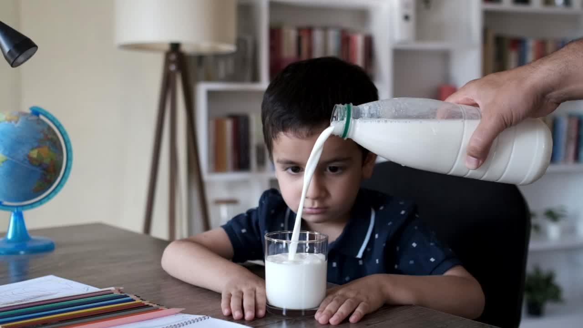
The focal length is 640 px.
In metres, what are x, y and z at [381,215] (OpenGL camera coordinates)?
(0.17, -0.10, -1.20)

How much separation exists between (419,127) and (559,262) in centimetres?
329

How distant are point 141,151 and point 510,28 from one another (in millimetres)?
2157

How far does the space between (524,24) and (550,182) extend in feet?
3.05

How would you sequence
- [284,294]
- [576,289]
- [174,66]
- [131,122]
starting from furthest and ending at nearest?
[576,289] > [131,122] > [174,66] > [284,294]

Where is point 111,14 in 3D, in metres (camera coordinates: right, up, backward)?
(-0.88, 0.73, -3.11)

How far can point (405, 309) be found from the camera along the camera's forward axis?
2.87 feet

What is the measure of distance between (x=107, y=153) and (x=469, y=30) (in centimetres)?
196

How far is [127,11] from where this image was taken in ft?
7.97

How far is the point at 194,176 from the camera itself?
9.99 feet

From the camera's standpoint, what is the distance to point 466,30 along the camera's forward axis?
10.9ft

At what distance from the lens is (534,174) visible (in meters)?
0.91

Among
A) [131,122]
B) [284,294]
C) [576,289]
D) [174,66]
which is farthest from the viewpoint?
[576,289]

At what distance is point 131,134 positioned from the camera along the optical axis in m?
3.19

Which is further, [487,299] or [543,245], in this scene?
[543,245]

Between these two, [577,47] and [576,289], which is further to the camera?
[576,289]

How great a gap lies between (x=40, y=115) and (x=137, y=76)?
1.76m

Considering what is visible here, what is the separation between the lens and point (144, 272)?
1.11m

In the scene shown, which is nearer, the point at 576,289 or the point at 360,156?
the point at 360,156

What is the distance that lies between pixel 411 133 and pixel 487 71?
8.83 ft

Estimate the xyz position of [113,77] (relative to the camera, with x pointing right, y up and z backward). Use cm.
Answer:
(-88, 43, -314)

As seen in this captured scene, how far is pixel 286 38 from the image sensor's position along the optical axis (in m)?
3.07

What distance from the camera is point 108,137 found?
319 centimetres
